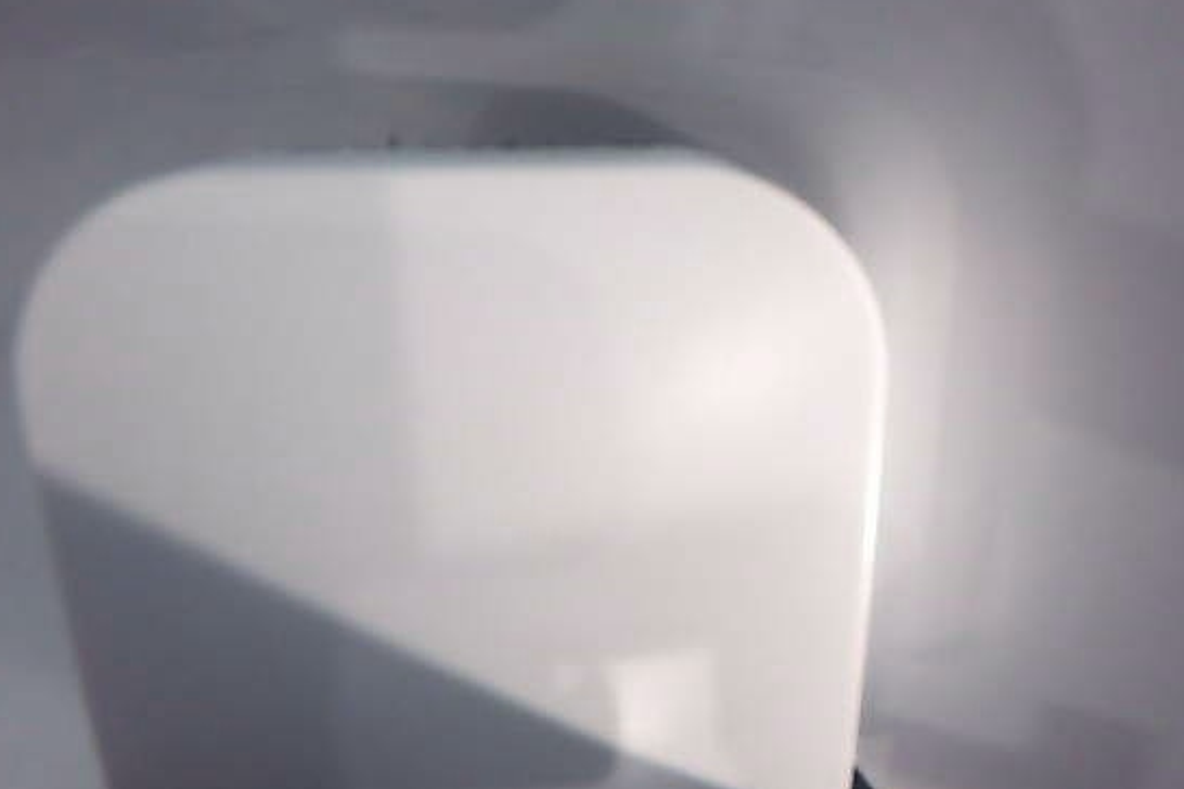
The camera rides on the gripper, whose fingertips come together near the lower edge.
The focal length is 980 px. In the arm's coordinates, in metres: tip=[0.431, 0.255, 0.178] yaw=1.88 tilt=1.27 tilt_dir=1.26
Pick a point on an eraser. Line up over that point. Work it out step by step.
Eraser: pixel (447, 536)
Where the gripper would land: (518, 785)
Error right in the image ≈ 0.014 m, after correcting for the viewing angle (in raw pixels, the point is left of the landing spot)
Error up in the image ≈ 0.024 m
Image right, in the arm's axes = (cos(yaw), sin(yaw)) = (cos(1.88), sin(1.88)) = (-0.304, 0.953)
Image up, in the arm's axes = (-sin(yaw), cos(yaw)) = (-0.953, -0.304)
Move = error right · image right + error up · image up = 0.014 · (-0.304, 0.953) + 0.024 · (-0.953, -0.304) = (-0.027, 0.006) m
Target = tip + move = (0.431, 0.255) + (-0.027, 0.006) = (0.404, 0.261) m
Length of the move = √((-0.027)² + 0.006²) = 0.028 m
Lined up to begin with (within 0.02 m)? 0.028 ≥ 0.02, so no
